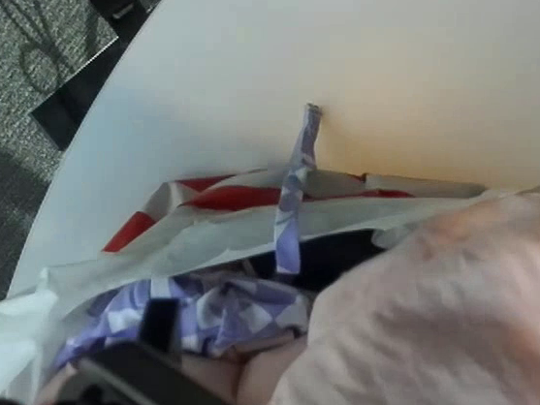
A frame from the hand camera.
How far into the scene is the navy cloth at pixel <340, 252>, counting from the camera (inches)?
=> About 10.3 in
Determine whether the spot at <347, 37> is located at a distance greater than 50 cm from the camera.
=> No
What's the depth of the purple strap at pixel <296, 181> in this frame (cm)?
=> About 27.6 cm
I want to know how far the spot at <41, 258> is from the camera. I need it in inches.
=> About 13.4 in
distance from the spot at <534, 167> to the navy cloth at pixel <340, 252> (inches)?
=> About 5.1 in
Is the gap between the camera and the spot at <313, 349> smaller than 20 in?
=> Yes
